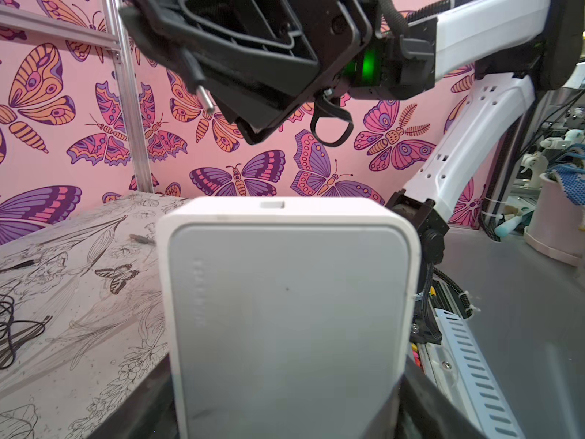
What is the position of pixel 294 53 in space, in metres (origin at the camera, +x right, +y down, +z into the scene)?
(0.001, -0.079, 0.123)

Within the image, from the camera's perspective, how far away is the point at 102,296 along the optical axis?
38.0 cm

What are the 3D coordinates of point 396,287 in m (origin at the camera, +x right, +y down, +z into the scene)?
(0.028, 0.017, 0.069)

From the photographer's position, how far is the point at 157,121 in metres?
0.746

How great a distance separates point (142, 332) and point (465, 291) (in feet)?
1.645

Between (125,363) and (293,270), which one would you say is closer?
(293,270)

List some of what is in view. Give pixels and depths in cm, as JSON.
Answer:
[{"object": "black plug", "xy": [199, 86], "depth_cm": 9.1}, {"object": "switch", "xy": [290, 304], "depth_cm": 6.9}, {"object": "small rectangular port", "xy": [272, 205], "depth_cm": 6.9}]

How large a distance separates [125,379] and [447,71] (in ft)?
1.536

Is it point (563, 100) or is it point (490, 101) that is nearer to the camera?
point (490, 101)

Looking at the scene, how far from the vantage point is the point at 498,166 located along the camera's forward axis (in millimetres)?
595

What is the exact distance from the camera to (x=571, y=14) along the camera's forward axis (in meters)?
0.280

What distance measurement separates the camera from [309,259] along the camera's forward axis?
6.6 cm

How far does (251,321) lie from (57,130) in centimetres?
77.7

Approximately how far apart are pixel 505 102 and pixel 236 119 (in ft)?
1.217

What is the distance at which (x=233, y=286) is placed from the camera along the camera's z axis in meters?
0.067

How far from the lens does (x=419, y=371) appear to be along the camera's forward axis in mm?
76

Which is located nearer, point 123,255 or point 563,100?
point 123,255

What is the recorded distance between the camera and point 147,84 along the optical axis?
70.9cm
